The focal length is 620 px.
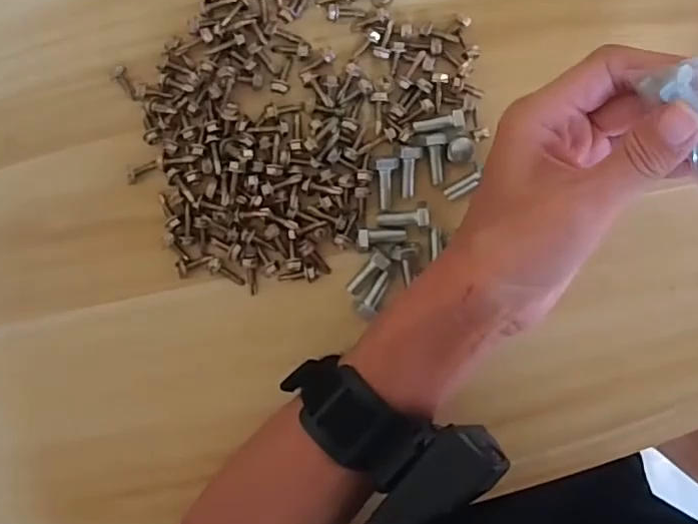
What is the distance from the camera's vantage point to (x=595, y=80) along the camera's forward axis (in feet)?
0.732

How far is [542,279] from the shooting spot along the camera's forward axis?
0.768 feet

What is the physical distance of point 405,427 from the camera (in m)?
0.263

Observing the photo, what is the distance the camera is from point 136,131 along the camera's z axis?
11.56 inches

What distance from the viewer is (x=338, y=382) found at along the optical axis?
26.2cm

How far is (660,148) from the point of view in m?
0.206

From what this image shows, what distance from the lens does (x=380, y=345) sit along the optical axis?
25.9cm

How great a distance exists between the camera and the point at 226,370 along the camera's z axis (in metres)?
0.315

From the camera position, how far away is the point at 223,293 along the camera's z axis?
1.013 feet
